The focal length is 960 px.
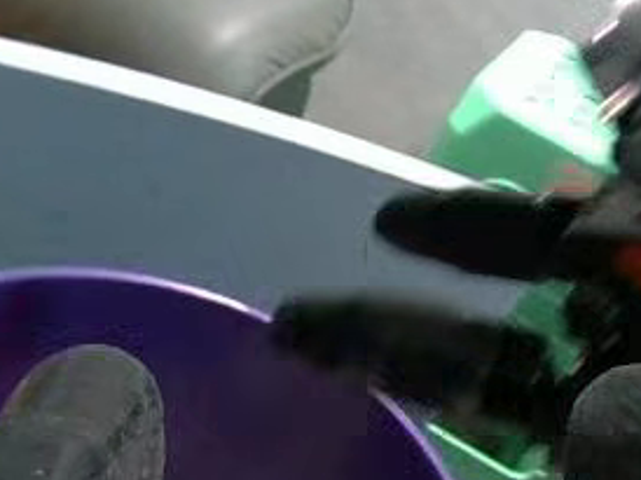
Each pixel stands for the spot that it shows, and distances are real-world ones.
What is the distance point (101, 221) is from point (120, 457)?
43.8cm

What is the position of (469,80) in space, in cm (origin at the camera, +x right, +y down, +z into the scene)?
(18.1, -19.3, 118.5)

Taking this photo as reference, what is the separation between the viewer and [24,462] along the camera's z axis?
7.0 centimetres

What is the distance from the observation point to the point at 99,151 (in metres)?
0.49

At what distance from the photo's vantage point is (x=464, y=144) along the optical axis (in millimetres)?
819

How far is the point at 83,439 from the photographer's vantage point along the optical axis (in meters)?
0.07

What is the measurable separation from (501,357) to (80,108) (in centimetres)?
29.9

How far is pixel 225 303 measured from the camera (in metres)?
0.45

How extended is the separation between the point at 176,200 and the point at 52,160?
0.07m

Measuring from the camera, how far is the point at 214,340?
0.46 meters

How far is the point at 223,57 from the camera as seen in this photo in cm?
81.9

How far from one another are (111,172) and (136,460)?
420 mm

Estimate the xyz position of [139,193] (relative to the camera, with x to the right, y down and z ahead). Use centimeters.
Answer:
(-9.5, -2.4, 49.7)

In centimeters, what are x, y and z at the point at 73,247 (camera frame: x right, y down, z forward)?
(-13.3, 0.4, 50.9)

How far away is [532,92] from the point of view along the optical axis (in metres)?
0.84

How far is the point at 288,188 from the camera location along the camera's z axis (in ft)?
1.65
